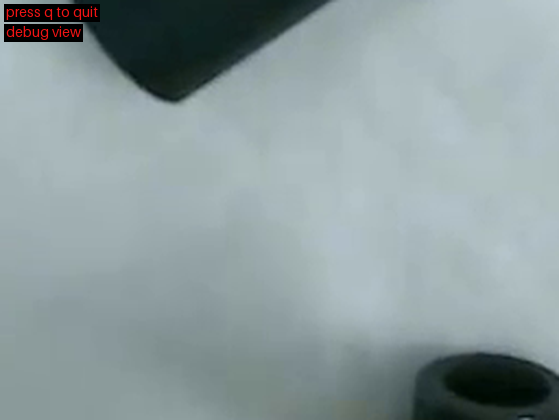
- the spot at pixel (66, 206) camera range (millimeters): 111
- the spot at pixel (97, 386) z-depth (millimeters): 117
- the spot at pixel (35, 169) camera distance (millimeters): 110
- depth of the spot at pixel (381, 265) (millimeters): 106
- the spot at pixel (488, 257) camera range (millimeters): 103
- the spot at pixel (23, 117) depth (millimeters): 109
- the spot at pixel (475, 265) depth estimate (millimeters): 104
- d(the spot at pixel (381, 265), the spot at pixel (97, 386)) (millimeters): 36
